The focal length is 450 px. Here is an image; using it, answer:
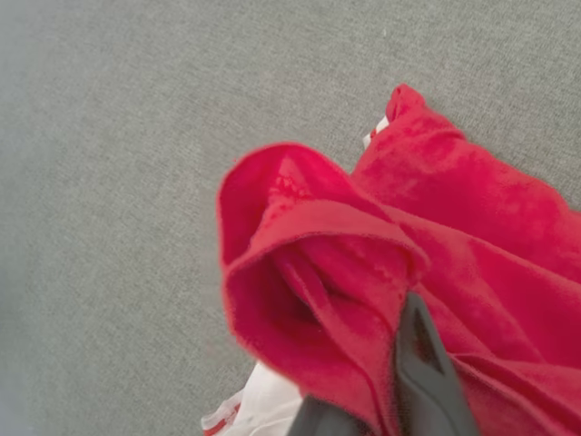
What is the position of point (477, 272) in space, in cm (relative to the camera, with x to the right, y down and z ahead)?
(5.8, 1.7, 13.2)

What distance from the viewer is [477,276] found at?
0.13 m

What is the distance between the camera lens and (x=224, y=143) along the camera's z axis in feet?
0.80

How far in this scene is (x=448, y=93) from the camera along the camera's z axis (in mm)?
193

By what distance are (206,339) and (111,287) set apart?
0.234ft

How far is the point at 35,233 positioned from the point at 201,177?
126 mm

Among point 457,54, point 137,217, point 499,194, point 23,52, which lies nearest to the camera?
point 499,194

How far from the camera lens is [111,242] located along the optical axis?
0.27 m

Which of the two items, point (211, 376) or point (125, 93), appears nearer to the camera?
point (211, 376)

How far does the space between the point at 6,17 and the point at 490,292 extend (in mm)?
431

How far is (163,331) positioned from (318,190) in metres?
0.17

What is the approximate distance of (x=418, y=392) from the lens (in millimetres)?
69

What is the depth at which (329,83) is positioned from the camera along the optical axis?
8.86 inches

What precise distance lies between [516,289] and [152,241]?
0.618 ft

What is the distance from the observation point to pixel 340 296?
0.09 m

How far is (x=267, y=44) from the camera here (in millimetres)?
252

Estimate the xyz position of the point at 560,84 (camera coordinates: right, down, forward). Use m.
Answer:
(0.113, -0.057, 0.171)

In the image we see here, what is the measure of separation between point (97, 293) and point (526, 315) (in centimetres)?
22.5

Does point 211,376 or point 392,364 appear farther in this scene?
point 211,376

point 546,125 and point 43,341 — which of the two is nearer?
point 546,125

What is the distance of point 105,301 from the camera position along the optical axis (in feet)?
0.86

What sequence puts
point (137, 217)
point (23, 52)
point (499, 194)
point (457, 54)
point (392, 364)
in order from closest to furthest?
point (392, 364), point (499, 194), point (457, 54), point (137, 217), point (23, 52)

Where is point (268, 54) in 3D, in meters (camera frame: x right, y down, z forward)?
(-0.011, -0.088, 0.250)
